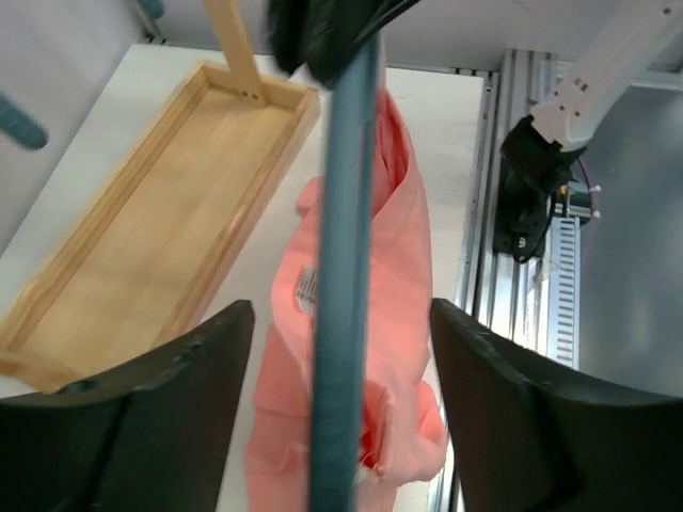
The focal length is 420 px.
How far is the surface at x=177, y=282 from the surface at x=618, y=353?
59.8cm.
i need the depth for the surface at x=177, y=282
60.4cm.
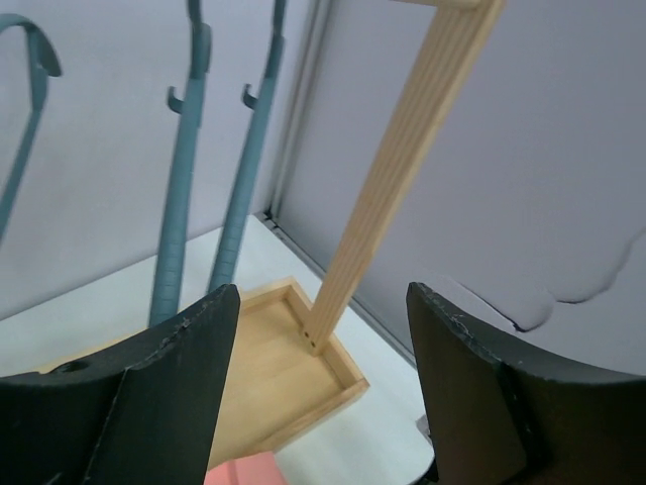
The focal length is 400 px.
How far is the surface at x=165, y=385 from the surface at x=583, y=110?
54.1cm.
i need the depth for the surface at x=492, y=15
29.8cm.
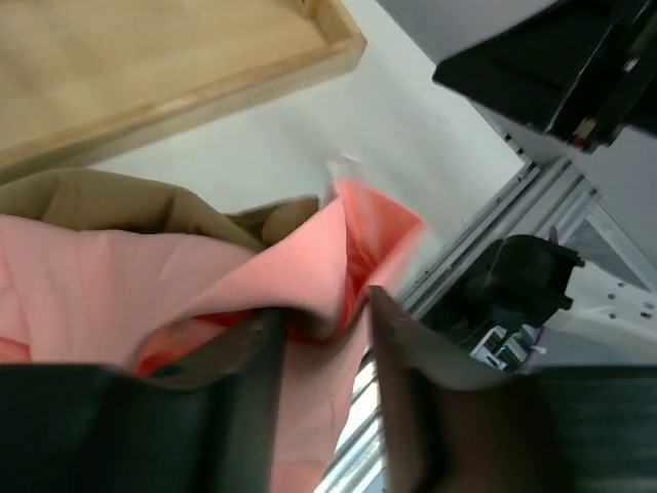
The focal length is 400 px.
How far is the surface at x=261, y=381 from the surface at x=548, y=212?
61.0cm.
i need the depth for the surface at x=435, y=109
60.0cm.
